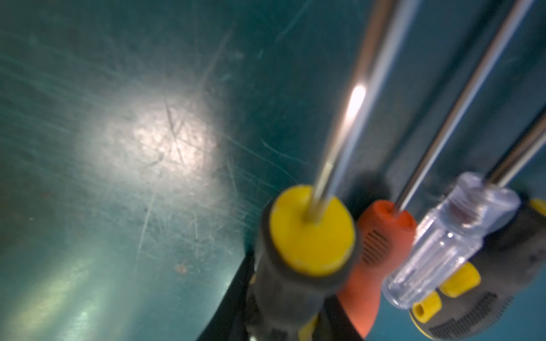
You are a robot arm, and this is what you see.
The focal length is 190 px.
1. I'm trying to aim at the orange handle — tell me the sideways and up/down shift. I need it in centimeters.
Right by 3.8 cm, up by 4.2 cm.
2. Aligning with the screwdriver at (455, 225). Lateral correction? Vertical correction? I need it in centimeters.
Right by 6.5 cm, up by 4.0 cm.
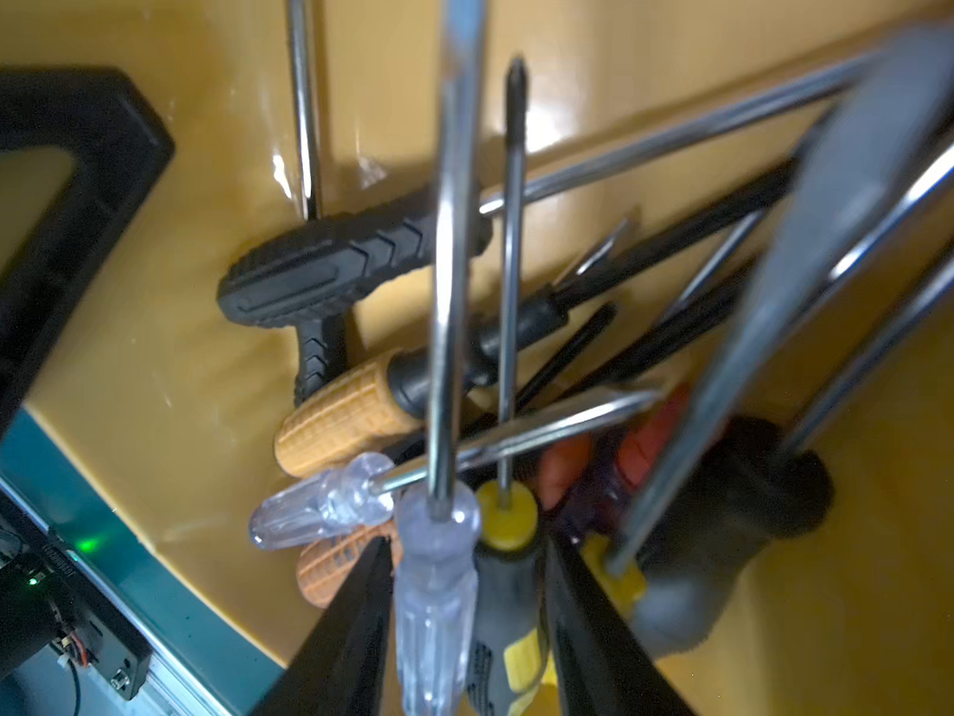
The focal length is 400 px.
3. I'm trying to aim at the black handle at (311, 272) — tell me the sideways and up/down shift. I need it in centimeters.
Left by 3.4 cm, up by 6.1 cm.
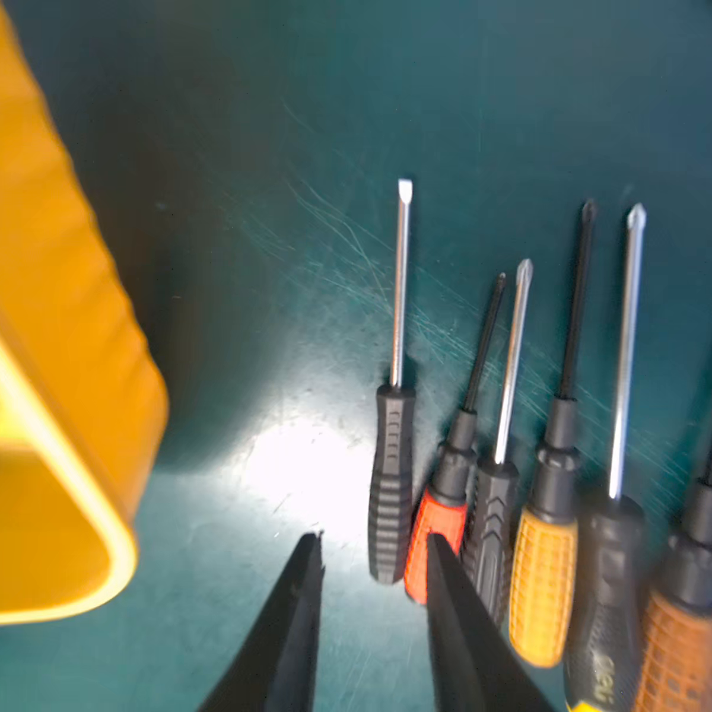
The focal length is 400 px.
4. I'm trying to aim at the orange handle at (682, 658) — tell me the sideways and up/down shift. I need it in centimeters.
Right by 11.2 cm, down by 6.5 cm.
